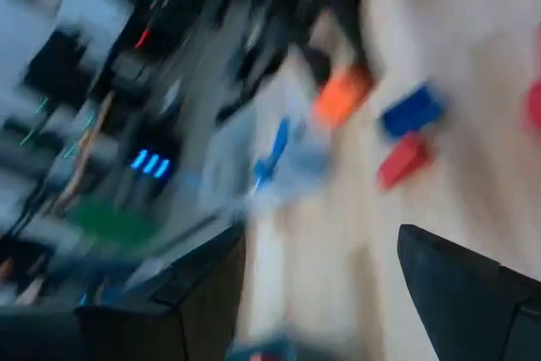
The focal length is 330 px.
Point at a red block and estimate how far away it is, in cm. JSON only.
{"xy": [407, 157], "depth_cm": 31.9}
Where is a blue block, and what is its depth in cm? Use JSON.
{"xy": [419, 110], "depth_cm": 32.9}
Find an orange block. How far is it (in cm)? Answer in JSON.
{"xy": [350, 85], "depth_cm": 20.2}
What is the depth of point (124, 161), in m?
3.395
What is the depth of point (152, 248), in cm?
316.6
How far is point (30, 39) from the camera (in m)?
3.286
